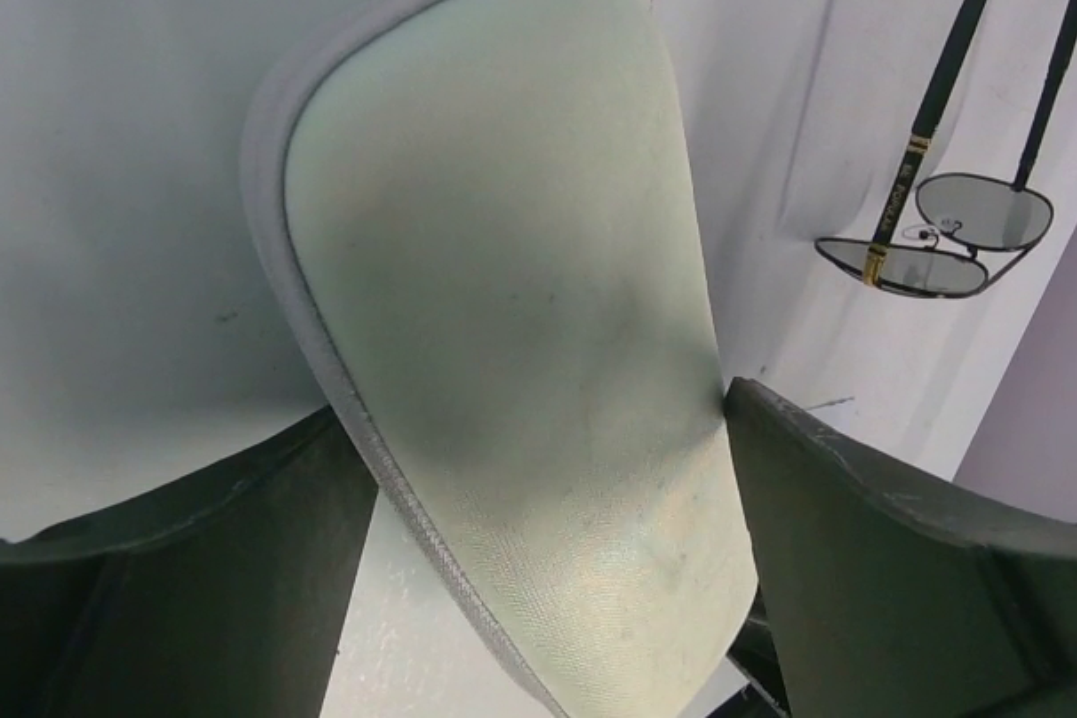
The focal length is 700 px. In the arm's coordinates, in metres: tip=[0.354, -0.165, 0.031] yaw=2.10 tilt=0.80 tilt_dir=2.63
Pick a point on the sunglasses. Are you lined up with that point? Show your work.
Sunglasses: pixel (942, 230)
Going straight down, the gripper lands at: (548, 379)
Gap right in the image ≈ 0.211 m
Gap up in the image ≈ -0.028 m (as if seen from straight overhead; perspective puts the point's pixel above the landing spot)
Image right, in the arm's axes = (cos(yaw), sin(yaw)) = (cos(2.10), sin(2.10)) = (-0.505, 0.863)
Image up, in the arm's axes = (-sin(yaw), cos(yaw)) = (-0.863, -0.505)
Move = gap right × image right + gap up × image up = 0.211 × (-0.505, 0.863) + (-0.028) × (-0.863, -0.505) = (-0.082, 0.196) m
Goal = tip + move = (0.354, -0.165) + (-0.082, 0.196) = (0.272, 0.031) m
Length of the move = √((-0.082)² + 0.196²) = 0.212 m
Lined up (within 0.02 m)? 0.212 ≥ 0.02, so no
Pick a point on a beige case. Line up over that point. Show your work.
Beige case: pixel (516, 310)
Going straight down, the gripper lands at: (548, 379)
Gap right in the image ≈ -0.026 m
Gap up in the image ≈ 0.037 m
Image right, in the arm's axes = (cos(yaw), sin(yaw)) = (cos(2.10), sin(2.10)) = (-0.505, 0.863)
Image up, in the arm's axes = (-sin(yaw), cos(yaw)) = (-0.863, -0.505)
Move = gap right × image right + gap up × image up = -0.026 × (-0.505, 0.863) + 0.037 × (-0.863, -0.505) = (-0.019, -0.041) m
Goal = tip + move = (0.354, -0.165) + (-0.019, -0.041) = (0.335, -0.206) m
Length of the move = √((-0.019)² + (-0.041)²) = 0.045 m
Already lined up (within 0.02 m)? 0.045 ≥ 0.02, so no
